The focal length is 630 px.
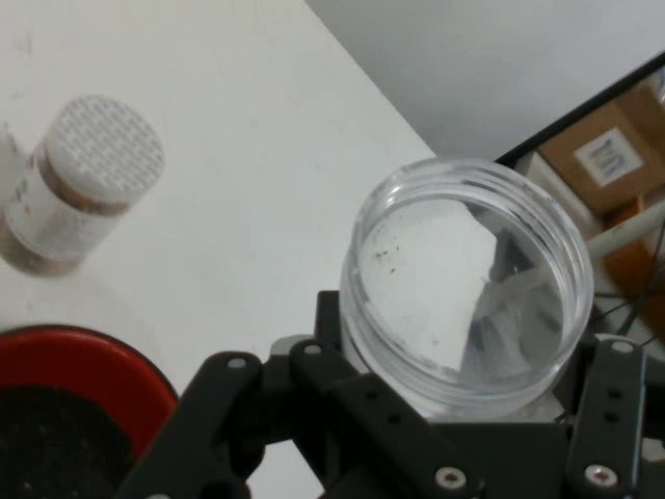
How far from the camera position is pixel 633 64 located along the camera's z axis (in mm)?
1084

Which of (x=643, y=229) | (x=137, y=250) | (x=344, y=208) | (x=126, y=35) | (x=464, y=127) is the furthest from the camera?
(x=464, y=127)

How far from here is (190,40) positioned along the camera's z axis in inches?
25.33

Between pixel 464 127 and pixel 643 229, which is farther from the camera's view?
pixel 464 127

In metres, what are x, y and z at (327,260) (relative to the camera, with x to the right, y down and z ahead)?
(-0.006, 0.012, 0.631)

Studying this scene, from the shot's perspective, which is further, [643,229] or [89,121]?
[643,229]

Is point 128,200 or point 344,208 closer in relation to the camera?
point 128,200

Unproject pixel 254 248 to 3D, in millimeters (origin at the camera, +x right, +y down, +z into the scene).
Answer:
(-73, 0, 572)

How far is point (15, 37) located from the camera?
503 millimetres

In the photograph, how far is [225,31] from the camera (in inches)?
27.05

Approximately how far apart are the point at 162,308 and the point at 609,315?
1.127 m

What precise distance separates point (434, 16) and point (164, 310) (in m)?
0.858

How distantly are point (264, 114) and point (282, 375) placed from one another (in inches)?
21.76

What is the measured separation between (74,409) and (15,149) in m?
0.200

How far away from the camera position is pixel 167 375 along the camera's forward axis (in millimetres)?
461

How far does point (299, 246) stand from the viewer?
613 millimetres

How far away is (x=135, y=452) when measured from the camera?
0.399m

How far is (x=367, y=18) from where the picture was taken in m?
1.181

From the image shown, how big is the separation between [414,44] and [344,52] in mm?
387

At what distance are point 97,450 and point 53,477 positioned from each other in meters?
0.034

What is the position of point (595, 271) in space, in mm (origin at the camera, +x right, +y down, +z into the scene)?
(542, 48, 1310)

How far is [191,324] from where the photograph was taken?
49.3 centimetres

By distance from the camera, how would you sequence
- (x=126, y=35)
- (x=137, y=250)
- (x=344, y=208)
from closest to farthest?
(x=137, y=250) → (x=126, y=35) → (x=344, y=208)
